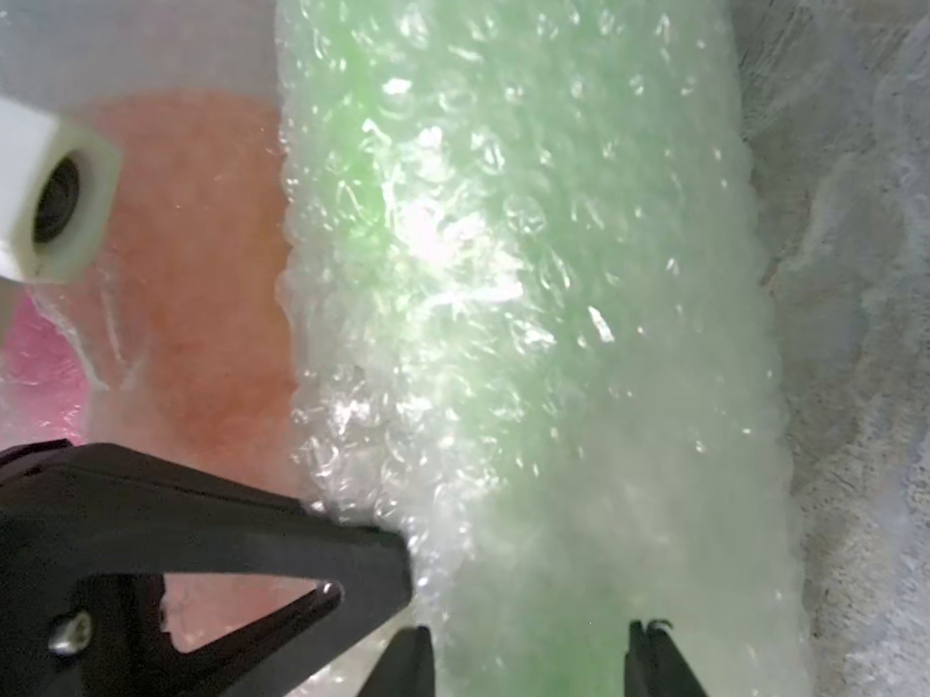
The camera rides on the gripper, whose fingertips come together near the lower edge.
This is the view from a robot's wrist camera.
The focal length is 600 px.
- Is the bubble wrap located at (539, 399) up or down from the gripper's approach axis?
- up
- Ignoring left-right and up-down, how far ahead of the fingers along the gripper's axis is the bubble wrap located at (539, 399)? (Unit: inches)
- around 1.0 inches
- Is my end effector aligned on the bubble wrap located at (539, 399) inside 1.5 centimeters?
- no
